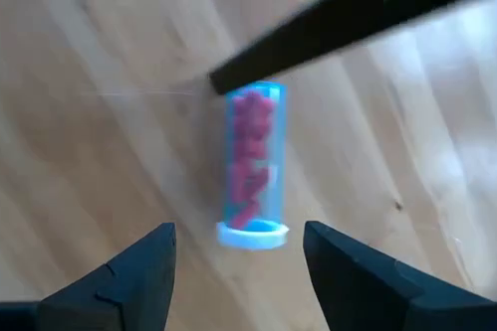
Q1. If pixels are streamed from the bottom row upward, does the black bar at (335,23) arrive after the white cap at (264,238)?
(A) yes
(B) no
A1. (A)

Q2. Tearing strips off a print of this image starting at its bottom, which of the black bar or the white cap at (264,238) is torn away first?
(A) the black bar
(B) the white cap
A2. (B)

Q3. Right or left: which direction should I push the black bar to close its gap with the photo's centre line?
(A) right
(B) left
A3. (B)

